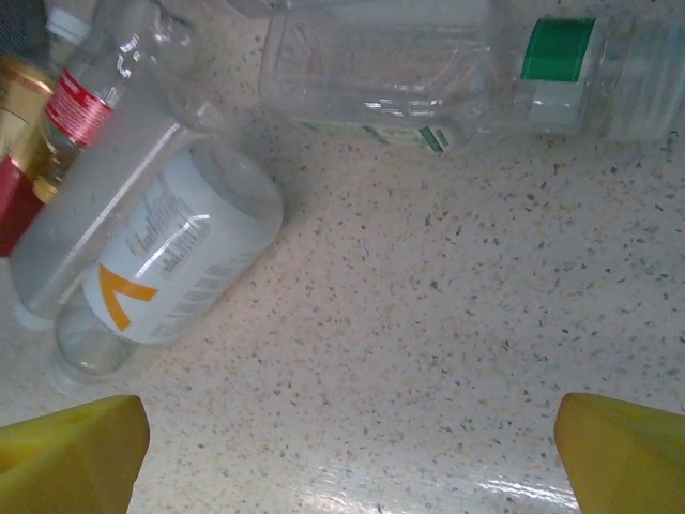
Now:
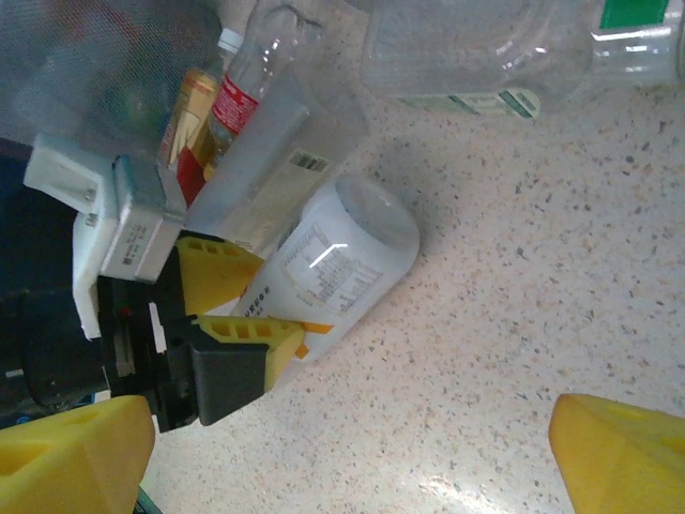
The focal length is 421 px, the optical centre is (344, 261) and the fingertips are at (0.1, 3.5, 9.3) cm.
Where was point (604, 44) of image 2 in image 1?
[522, 93]
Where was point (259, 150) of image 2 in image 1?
[120, 168]
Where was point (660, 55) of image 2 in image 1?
[571, 108]
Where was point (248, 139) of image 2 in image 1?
[101, 154]
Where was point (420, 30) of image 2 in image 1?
[328, 51]
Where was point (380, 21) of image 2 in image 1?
[281, 35]
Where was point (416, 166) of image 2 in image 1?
[316, 192]
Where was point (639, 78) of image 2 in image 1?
[547, 126]
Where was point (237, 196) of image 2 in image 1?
[88, 228]
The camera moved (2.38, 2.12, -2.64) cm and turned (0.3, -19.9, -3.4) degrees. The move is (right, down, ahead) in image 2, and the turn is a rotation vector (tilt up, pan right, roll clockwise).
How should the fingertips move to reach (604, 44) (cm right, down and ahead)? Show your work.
In image 1: (522, 93)
Lens distortion: small
With the camera's turn undone = (522, 93) rotated by (-0.3, 19.9, 3.4) degrees = (747, 71)
Disparity in x = 747 - 604 = 143 px
Pixels from centre = 747 - 344 = 403 px
Depth = (focal length × move right - pixels from centre × move ahead) / disparity = (421 × 2.38 - 403 × (-2.64)) / 143 = (1001.98 - (-1063.92)) / 143 = 2065.9 / 143 = 14.4 cm
Right of the camera = (x - centre x) × depth / focal length = (604 - 344) × 14.4 / 421 = 8.9 cm
Down from the camera = (y - centre y) × depth / focal length = (44 - 261) × 14.4 / 421 = -7.4 cm
Offset = (right, down, depth) - fingertips = (8.9, -7.4, 14.4) - (0.1, 3.5, 9.3) = (8.8, -10.9, 5.1) cm
Between the fingers? no
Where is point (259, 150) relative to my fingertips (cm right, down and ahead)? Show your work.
In image 1: (120, 168)
Lens distortion: small
With the camera's turn undone = (120, 168) rotated by (-0.3, 19.9, 3.4) degrees = (289, 172)
Disparity in x = 289 - 259 = 30 px
Pixels from centre = 289 - 344 = -55 px
Depth = (focal length × move right - pixels from centre × move ahead) / disparity = (421 × 2.38 - (-55) × (-2.64)) / 30 = (1001.98 - 145.2) / 30 = 856.78 / 30 = 28.6 cm
Right of the camera = (x - centre x) × depth / focal length = (259 - 344) × 28.6 / 421 = -5.8 cm
Down from the camera = (y - centre y) × depth / focal length = (150 - 261) × 28.6 / 421 = -7.5 cm
Offset = (right, down, depth) - fingertips = (-5.8, -7.5, 28.6) - (0.1, 3.5, 9.3) = (-5.9, -11.0, 19.3) cm
Between the fingers? no
